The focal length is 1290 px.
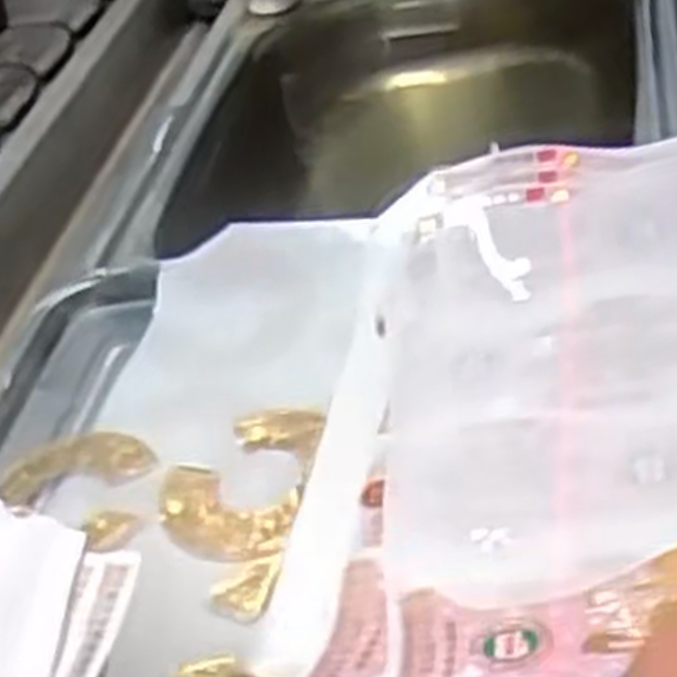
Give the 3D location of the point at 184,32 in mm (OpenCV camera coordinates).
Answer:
(-136, -269, 1114)

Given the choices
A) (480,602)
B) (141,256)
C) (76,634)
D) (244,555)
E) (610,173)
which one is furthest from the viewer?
(141,256)

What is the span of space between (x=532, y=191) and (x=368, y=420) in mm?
155

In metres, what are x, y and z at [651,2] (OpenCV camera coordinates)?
(0.207, -0.222, 0.839)

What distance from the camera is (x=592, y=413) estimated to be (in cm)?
52.5

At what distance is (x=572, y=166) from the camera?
63.5 cm

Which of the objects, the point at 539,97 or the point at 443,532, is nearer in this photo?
the point at 443,532

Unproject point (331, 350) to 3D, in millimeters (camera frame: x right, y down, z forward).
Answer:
(-3, 5, 615)

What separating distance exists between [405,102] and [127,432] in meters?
0.44

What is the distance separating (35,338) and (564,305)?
0.931 feet

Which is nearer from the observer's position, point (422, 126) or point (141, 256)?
point (141, 256)

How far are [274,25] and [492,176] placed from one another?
44.0 centimetres

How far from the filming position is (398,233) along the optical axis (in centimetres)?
65.3

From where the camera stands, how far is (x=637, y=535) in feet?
1.53

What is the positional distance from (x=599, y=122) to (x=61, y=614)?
660 millimetres

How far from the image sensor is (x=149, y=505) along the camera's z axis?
563mm

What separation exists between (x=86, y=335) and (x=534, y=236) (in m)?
0.24

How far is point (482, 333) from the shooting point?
0.58m

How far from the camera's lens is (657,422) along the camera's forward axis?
20.08 inches

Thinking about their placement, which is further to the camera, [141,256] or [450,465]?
[141,256]

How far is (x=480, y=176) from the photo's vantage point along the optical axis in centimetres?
64.9

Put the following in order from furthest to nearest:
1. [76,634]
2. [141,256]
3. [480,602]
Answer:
1. [141,256]
2. [480,602]
3. [76,634]

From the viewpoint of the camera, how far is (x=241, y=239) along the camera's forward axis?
0.68 m
